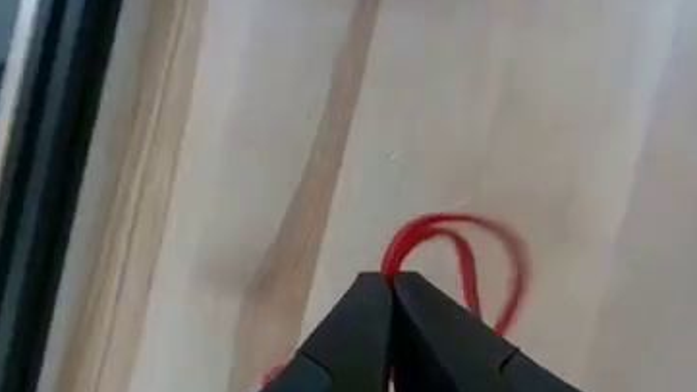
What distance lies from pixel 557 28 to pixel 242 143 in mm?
107

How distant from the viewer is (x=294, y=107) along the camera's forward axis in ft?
0.69

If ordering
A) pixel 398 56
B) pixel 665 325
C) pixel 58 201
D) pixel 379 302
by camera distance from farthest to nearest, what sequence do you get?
1. pixel 58 201
2. pixel 398 56
3. pixel 665 325
4. pixel 379 302

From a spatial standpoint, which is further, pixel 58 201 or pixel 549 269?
pixel 58 201

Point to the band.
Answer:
[433, 234]

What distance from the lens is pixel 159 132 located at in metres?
0.22

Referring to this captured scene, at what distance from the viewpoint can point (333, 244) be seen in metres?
0.20

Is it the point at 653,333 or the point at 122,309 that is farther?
the point at 122,309

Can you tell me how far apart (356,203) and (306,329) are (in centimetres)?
4.5

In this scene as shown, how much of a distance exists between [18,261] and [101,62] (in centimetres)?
7.7

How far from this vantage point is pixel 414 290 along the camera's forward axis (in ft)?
0.32

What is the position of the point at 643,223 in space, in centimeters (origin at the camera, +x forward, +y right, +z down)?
(18.3, 8.6, 0.8)

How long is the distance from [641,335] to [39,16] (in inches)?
8.78

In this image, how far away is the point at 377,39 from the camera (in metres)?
0.20

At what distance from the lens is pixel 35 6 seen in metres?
0.22

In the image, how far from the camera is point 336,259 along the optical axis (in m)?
0.20

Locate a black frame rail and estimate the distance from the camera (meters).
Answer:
(45, 132), 0.216 meters

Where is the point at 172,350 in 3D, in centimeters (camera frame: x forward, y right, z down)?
(21.8, -6.2, 5.4)

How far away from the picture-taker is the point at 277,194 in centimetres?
21.0
